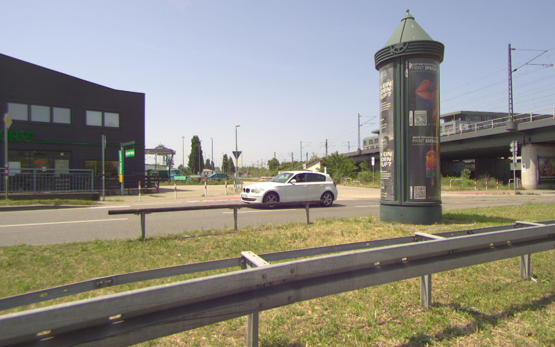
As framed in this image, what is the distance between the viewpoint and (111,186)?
21953 millimetres

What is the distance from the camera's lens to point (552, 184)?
3834 centimetres

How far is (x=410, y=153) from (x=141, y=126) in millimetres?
22426

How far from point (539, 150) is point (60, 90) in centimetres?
4592

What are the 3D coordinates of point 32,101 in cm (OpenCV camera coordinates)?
(-1579, -444, 2149)

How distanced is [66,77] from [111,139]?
479 centimetres

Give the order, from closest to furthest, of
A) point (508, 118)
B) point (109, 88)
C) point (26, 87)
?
1. point (26, 87)
2. point (109, 88)
3. point (508, 118)

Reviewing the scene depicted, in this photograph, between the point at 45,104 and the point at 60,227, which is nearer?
the point at 60,227

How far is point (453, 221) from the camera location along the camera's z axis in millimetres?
8629

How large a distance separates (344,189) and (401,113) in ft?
21.3

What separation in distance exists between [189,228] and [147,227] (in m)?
1.34

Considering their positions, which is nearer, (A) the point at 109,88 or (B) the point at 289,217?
(B) the point at 289,217

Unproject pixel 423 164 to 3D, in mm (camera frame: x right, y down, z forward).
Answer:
(3593, -211, 8493)

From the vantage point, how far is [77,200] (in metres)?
12.6

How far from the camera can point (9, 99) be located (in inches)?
816

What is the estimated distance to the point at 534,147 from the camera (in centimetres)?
3758

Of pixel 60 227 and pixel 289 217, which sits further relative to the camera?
pixel 289 217

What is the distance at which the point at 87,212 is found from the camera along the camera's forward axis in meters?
10.3

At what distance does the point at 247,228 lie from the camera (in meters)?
7.49

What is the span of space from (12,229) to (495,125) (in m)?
45.2

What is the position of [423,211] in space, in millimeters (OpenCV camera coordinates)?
(3579, 884, 8436)

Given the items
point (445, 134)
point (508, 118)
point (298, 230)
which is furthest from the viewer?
point (445, 134)

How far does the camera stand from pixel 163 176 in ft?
181
